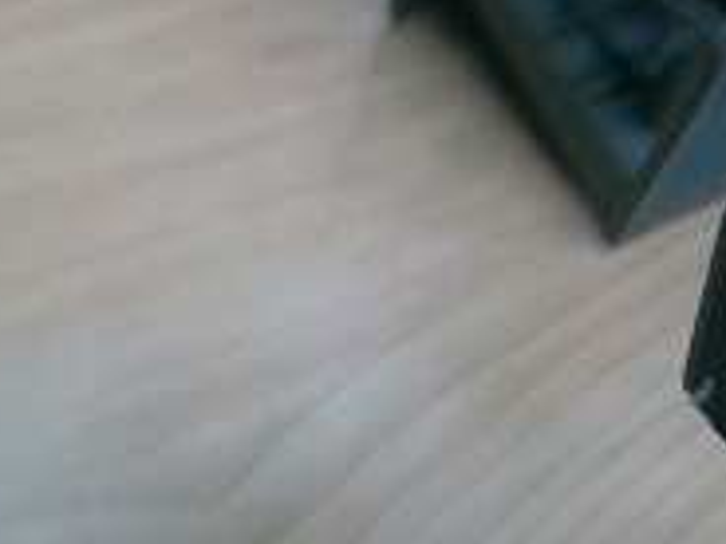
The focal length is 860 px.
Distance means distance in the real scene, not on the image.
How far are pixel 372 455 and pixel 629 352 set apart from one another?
6.3 centimetres

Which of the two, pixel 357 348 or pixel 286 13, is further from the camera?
pixel 286 13

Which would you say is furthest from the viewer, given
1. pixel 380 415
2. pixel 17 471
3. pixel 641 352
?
pixel 641 352

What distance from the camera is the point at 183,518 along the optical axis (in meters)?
0.16

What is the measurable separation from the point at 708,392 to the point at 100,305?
0.12 m

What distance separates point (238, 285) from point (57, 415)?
0.159ft

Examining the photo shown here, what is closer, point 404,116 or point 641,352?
point 641,352

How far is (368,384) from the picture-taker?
180mm

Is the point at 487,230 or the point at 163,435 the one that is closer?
the point at 163,435

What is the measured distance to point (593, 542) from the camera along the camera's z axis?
0.17 m

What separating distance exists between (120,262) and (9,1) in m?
0.10

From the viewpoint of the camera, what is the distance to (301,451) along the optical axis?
168 mm

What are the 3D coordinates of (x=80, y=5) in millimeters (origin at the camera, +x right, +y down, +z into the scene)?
(-81, -77, 233)

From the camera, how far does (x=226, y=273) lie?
18.9 centimetres

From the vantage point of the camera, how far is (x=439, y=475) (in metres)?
0.17

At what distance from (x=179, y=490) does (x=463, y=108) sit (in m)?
0.13

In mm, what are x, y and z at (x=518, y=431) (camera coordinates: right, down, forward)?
(30, 31, 181)

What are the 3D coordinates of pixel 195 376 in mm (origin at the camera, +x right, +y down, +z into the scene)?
(-34, 21, 173)

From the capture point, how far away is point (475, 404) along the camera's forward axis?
0.599 feet

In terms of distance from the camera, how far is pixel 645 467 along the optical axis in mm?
183

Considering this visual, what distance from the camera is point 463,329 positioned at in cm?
19.3

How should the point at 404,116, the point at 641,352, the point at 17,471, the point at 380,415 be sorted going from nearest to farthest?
the point at 17,471
the point at 380,415
the point at 641,352
the point at 404,116
